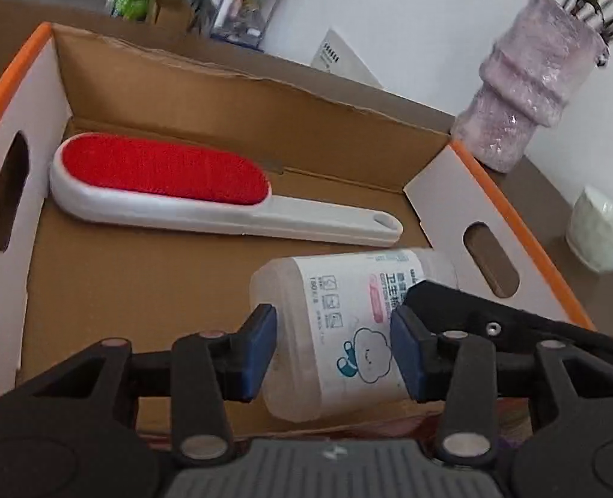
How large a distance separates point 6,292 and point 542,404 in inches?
7.31

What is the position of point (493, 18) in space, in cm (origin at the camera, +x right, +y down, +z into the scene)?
(41.6, -51.0, 84.6)

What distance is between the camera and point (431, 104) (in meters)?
1.012

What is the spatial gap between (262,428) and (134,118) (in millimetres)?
210

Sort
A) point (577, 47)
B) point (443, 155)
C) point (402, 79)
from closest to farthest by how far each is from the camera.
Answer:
1. point (443, 155)
2. point (577, 47)
3. point (402, 79)

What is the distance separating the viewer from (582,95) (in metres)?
0.637

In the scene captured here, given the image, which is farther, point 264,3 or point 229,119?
point 264,3

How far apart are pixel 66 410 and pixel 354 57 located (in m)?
1.346

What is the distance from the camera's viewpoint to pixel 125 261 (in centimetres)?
21.7

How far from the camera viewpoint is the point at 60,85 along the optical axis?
23.9 centimetres

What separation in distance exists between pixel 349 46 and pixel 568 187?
2.893 ft

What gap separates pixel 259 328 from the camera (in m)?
0.124

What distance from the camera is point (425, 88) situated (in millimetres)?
1033

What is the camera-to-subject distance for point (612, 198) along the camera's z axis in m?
0.594

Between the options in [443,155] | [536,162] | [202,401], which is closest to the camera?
[202,401]

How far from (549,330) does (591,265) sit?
1.535 ft

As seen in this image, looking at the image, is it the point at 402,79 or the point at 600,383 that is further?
the point at 402,79

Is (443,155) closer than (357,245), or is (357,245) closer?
(357,245)

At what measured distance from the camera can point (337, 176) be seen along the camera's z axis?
14.17 inches

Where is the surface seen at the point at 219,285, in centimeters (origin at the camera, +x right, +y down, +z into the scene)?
(-4.6, 2.0, 23.5)

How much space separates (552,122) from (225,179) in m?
0.468

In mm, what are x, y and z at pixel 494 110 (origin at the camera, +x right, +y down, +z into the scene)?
(247, -179, 537)

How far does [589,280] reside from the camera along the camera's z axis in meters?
0.470
